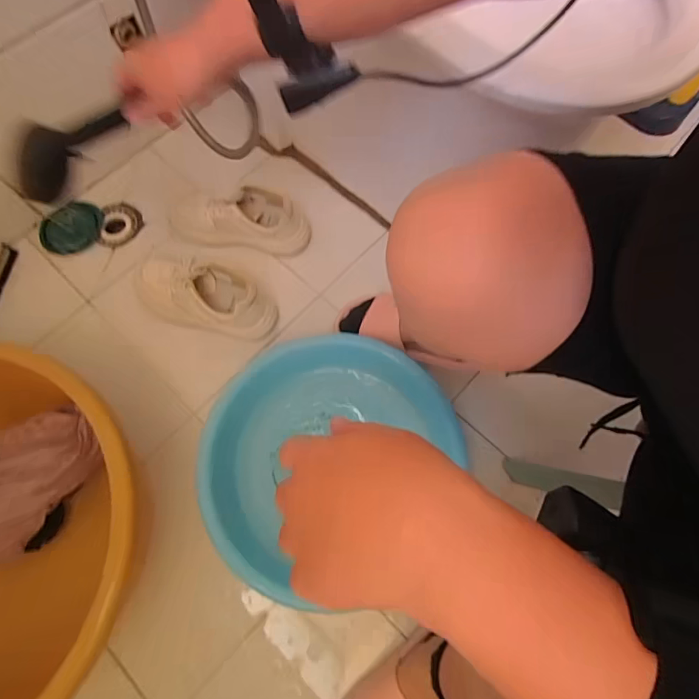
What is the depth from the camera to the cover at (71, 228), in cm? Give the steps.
Edge pixels: (38, 229), (101, 229)
Actual span parallel to the image plane ≈ 12.1 cm
Span in the image = 101 - 38 = 63 px
Focal length ≈ 430 px
Depth = focal length × actual span / span in the image = 430 × 12.1 / 63 = 82.6 cm
